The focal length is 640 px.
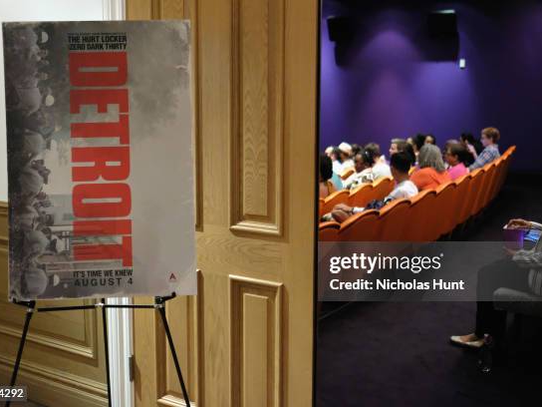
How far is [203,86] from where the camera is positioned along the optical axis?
8.99 feet

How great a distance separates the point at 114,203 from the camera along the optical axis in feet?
7.49

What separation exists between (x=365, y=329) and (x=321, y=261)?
71 cm

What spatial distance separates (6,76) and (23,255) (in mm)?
645

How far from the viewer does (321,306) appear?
17.1 ft

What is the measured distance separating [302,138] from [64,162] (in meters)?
0.90

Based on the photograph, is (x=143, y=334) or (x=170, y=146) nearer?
(x=170, y=146)

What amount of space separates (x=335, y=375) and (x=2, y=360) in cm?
200

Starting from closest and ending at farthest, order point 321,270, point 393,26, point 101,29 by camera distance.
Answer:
point 101,29 → point 321,270 → point 393,26

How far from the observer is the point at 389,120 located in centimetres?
1442

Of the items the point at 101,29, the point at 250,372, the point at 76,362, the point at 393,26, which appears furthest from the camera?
the point at 393,26

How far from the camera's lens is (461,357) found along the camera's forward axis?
4.15 m

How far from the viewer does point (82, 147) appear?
228 cm

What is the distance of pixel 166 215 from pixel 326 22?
13036mm

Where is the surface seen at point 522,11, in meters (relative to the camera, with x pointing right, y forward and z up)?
(5.22, 13.28, 3.98)

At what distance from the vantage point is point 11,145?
2.27m

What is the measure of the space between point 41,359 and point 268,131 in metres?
2.02

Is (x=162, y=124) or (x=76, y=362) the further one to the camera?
(x=76, y=362)

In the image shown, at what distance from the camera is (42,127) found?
7.48 feet

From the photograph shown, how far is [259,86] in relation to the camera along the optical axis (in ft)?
8.50

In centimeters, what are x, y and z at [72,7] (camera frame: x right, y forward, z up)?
(-99, 316, 98)

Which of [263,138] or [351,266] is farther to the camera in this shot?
[351,266]

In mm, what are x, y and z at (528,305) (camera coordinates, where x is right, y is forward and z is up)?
(1370, 3406, -543)
